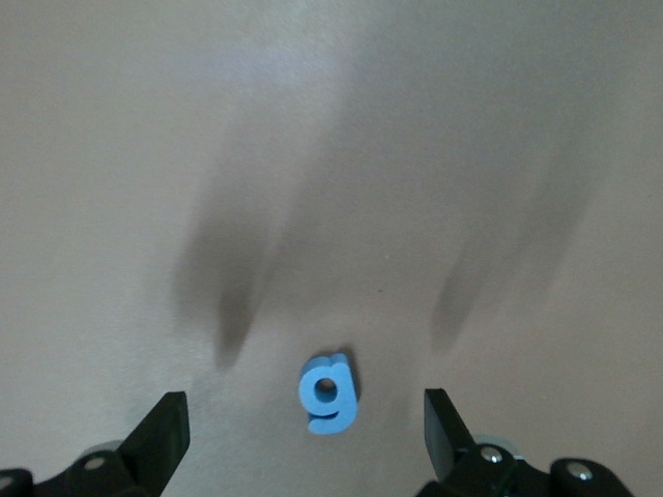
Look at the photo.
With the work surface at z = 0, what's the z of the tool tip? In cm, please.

~1.6 cm

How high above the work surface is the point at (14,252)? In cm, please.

~0.0 cm

